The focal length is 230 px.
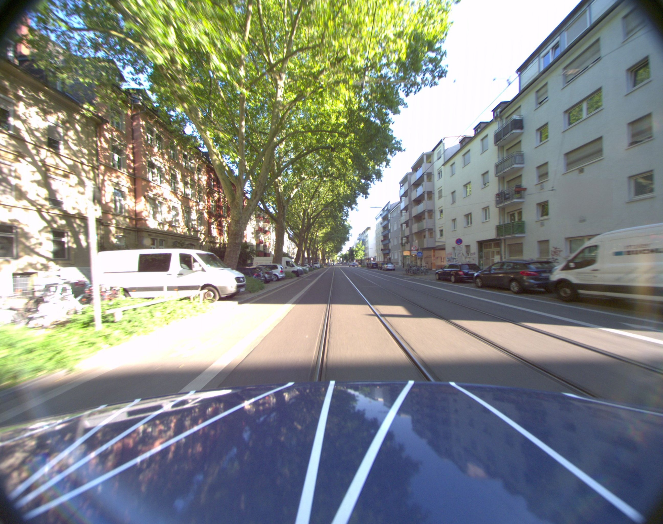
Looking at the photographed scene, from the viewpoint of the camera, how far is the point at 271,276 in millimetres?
19126

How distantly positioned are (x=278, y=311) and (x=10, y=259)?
15.8m

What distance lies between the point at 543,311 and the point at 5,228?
83.8 feet

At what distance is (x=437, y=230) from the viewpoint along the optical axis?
3374cm

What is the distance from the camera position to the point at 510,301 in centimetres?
952

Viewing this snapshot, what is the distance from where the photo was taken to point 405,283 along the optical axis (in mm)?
18262

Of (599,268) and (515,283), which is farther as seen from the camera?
(515,283)

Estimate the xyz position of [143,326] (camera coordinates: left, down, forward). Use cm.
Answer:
(446, 146, 550)

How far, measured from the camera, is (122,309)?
628cm

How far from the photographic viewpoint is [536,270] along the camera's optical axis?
404 inches

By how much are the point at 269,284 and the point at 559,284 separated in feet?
56.6

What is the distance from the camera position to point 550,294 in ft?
30.0

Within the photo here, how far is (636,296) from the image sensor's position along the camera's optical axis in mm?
6434

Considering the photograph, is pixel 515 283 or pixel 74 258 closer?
pixel 515 283

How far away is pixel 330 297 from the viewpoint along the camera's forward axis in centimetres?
1142

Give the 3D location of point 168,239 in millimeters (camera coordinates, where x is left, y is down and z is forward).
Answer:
(16344, -2450, 23112)

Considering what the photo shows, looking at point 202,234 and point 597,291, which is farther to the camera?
point 202,234

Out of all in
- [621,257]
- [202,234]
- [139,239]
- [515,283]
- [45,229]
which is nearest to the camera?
[621,257]

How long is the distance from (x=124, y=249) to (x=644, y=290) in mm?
28644

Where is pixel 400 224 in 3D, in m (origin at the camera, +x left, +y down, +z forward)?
(-13.85, -8.13, 47.26)

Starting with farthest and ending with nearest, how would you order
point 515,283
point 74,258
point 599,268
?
point 74,258, point 515,283, point 599,268

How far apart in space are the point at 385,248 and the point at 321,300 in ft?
189

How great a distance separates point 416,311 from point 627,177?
1402 centimetres
